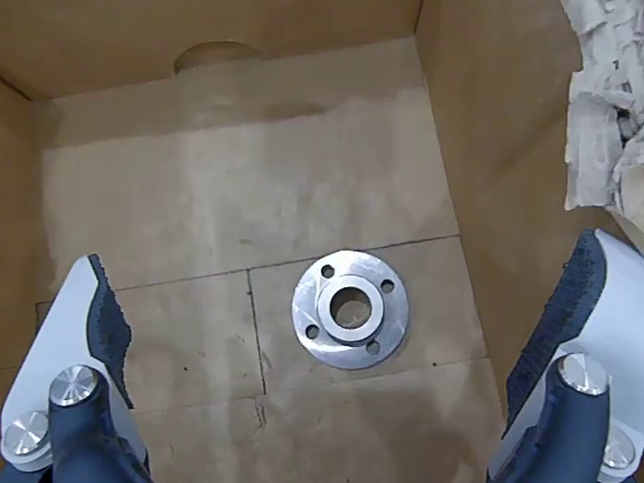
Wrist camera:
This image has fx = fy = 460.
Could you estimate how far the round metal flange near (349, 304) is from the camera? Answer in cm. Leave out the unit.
22.1
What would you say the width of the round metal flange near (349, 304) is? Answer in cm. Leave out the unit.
5.5
